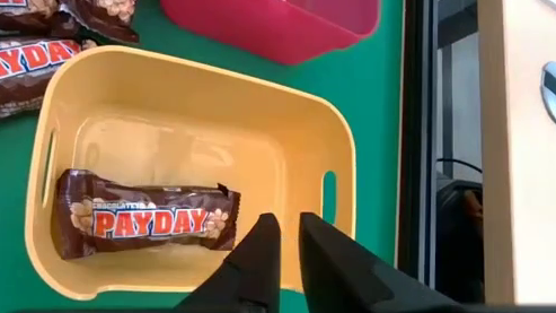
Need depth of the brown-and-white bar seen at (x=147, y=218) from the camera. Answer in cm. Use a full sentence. The brown-and-white bar seen at (x=147, y=218) is at a depth of 17.5cm.
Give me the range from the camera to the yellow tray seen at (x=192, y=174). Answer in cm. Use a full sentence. The z-distance from the camera to the yellow tray seen at (x=192, y=174) is 21.8cm.
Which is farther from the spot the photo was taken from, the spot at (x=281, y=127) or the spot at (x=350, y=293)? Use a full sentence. Of the spot at (x=281, y=127) and the spot at (x=350, y=293), the one with the larger depth is the spot at (x=281, y=127).
